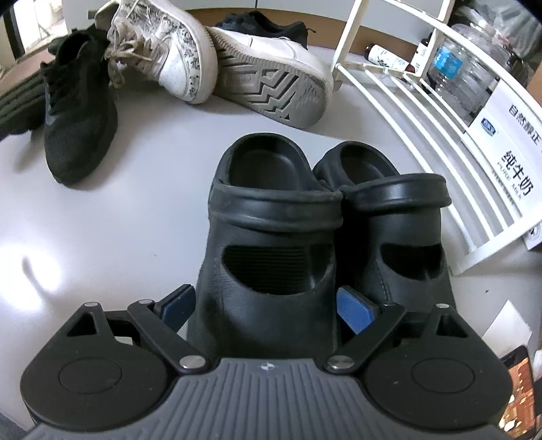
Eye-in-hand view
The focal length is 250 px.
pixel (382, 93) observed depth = 43.4 centimetres
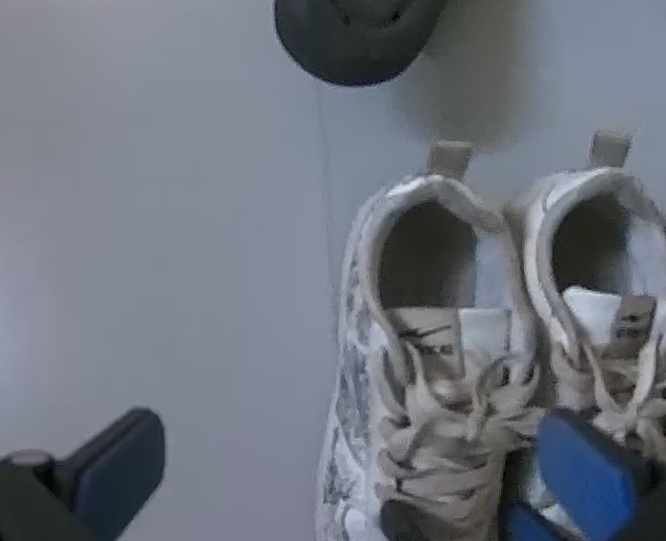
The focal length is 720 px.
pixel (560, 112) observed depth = 49.1 centimetres
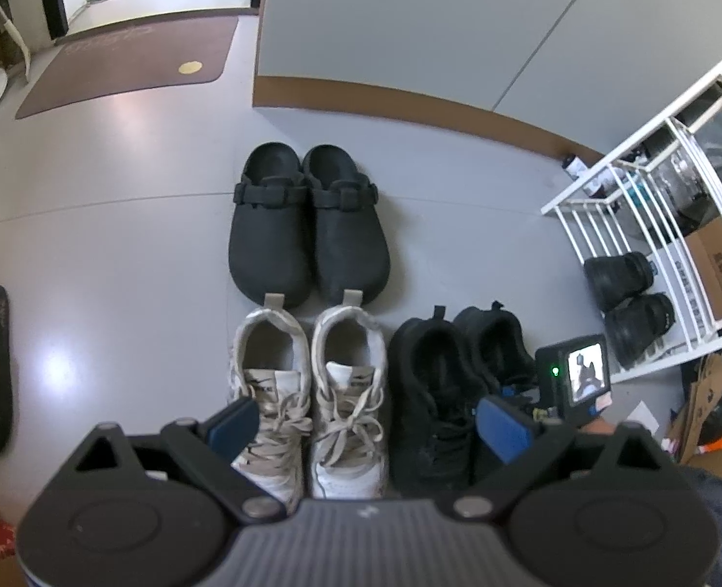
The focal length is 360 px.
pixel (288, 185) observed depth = 47.8 centimetres
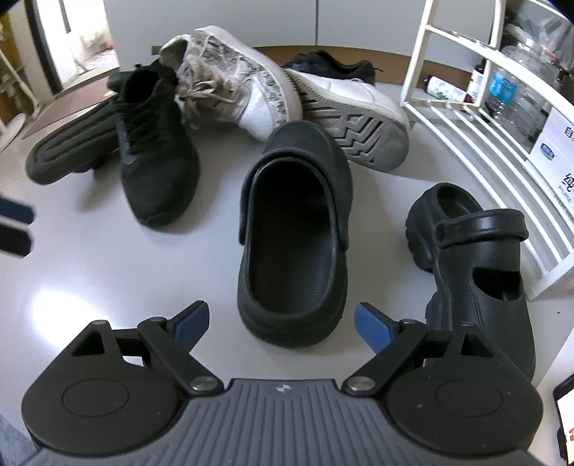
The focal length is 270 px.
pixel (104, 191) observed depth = 36.8 centimetres
